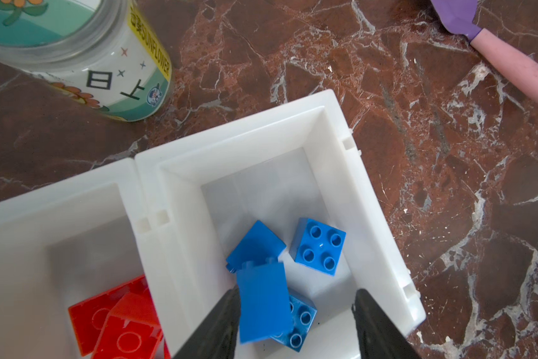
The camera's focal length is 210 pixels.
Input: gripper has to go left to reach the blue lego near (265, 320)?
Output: Yes
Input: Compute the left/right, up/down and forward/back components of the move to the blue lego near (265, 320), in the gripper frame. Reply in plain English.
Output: The TCP reaches the blue lego near (265, 320) after a tool-frame translation of 0.8 inches left, 1.7 inches down and 0.7 inches forward.
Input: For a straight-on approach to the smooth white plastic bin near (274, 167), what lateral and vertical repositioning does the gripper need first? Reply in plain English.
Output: It needs 0.8 inches left and 0.3 inches up.
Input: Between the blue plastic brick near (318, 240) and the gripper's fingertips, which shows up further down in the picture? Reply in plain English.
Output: The gripper's fingertips are further down in the picture.
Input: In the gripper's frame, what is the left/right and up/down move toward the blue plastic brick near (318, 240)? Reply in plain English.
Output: Move the gripper 0.6 inches right and 0.9 inches down.
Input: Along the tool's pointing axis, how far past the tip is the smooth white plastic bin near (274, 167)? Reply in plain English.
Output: 4.8 inches or so.
